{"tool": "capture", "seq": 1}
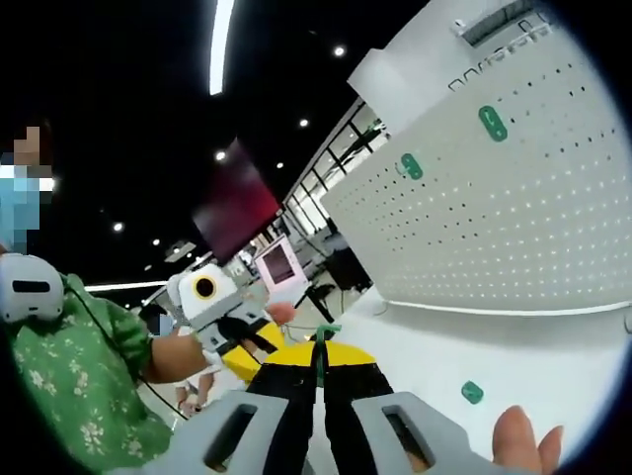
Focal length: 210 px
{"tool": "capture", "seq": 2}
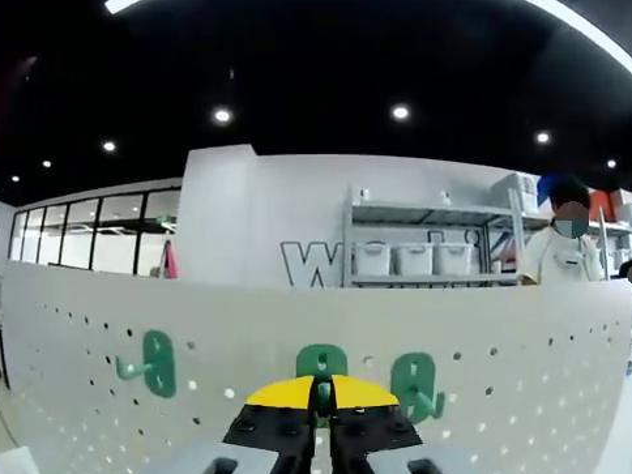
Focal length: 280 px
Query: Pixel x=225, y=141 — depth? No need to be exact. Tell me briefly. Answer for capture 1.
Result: The depth is 2596 millimetres.
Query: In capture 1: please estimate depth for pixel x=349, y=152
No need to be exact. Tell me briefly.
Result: I'd say 4171 millimetres.
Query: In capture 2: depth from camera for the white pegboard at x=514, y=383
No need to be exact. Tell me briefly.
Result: Roughly 122 millimetres from the viewpoint.
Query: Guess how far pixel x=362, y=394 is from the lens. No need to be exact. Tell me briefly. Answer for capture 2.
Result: Looks like 89 millimetres.
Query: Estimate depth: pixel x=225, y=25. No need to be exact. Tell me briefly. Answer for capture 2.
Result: It's about 1620 millimetres away.
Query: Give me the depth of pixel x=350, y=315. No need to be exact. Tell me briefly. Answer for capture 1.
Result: Depth: 679 millimetres.
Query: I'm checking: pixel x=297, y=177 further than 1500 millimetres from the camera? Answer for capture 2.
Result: Yes
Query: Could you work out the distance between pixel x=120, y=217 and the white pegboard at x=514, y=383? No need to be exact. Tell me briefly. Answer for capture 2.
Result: Best guess: 4481 millimetres.
